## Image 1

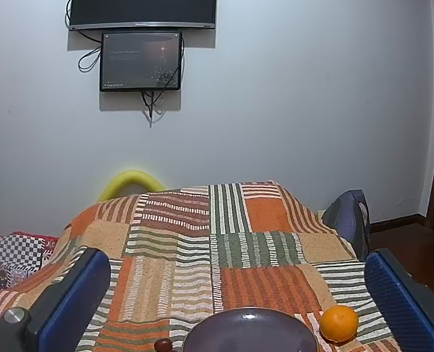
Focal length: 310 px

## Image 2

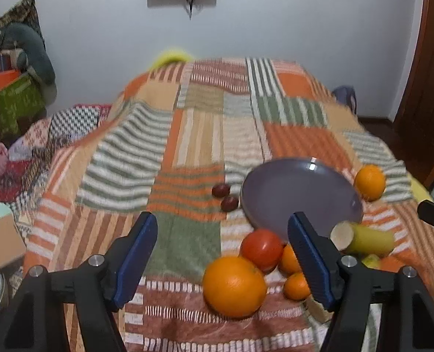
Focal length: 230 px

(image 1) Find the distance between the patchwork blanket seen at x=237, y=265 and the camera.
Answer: Approximately 65.3 cm.
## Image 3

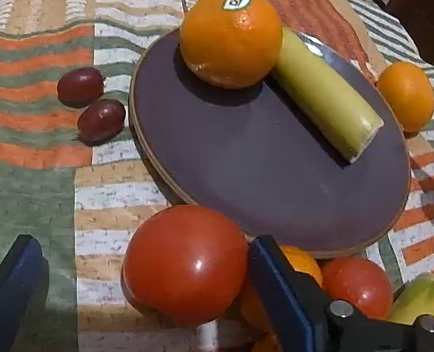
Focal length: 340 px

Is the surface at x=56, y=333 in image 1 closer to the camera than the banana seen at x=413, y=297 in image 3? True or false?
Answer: True.
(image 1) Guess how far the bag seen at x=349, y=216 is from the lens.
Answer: Approximately 158.8 cm.
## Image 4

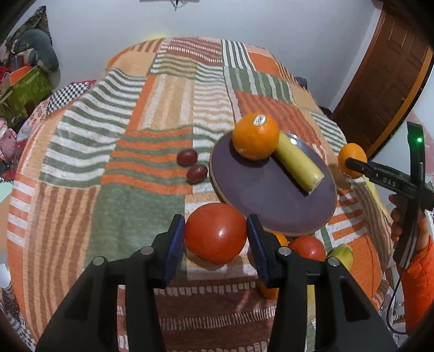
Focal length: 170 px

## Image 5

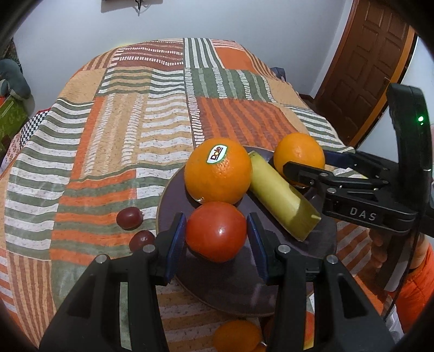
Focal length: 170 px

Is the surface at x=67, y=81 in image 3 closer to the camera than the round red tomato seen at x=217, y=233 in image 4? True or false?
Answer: False.
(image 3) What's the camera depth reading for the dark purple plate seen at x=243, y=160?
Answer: Approximately 19.2 cm.
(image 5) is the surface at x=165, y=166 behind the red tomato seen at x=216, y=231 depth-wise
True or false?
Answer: True.
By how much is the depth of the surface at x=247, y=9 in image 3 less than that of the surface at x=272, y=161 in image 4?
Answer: 7.1 cm.
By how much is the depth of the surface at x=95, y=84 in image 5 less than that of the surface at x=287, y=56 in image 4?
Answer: 90.9 cm.
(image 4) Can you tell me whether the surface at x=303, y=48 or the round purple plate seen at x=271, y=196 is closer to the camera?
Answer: The round purple plate seen at x=271, y=196.
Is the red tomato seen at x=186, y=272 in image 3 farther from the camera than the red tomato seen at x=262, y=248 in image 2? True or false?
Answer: False.
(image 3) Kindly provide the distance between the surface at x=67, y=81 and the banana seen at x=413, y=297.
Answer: Approximately 22.7 cm.
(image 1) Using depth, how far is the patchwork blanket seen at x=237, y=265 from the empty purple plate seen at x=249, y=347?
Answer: Approximately 25.5 cm.
